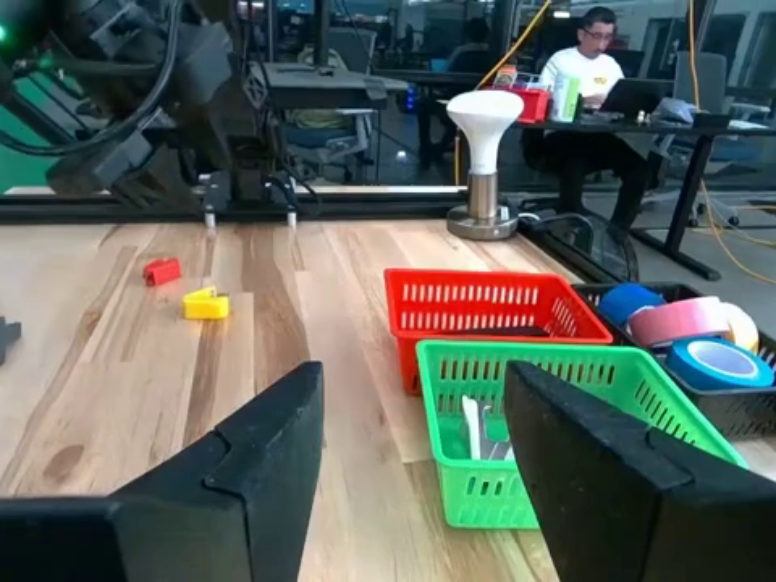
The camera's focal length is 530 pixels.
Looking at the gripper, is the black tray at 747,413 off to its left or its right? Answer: right
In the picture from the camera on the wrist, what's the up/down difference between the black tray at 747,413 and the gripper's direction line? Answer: down 13 centimetres
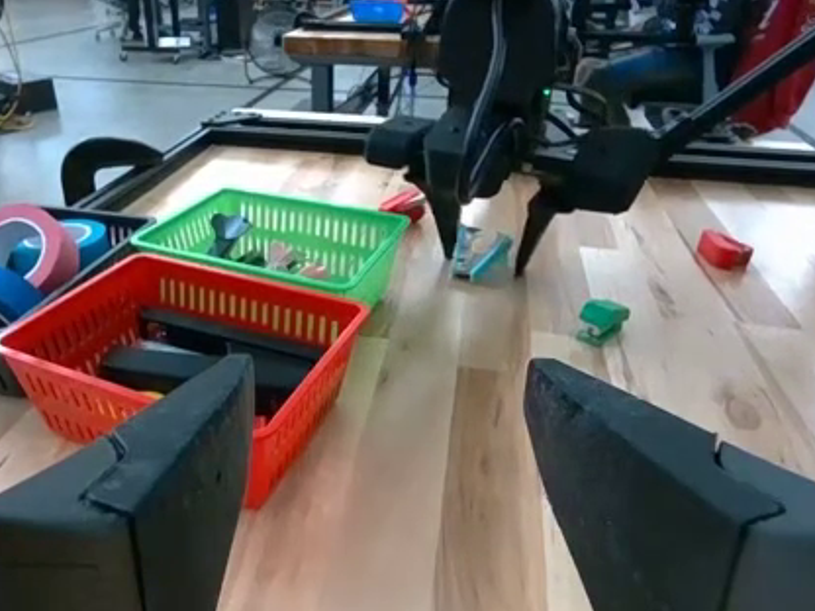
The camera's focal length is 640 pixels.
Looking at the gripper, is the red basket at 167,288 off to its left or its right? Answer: left
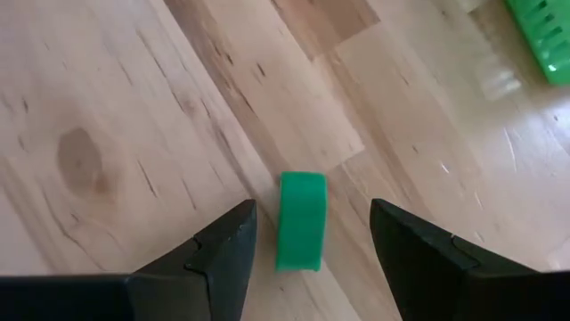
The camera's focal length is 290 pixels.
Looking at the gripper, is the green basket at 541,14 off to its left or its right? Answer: right
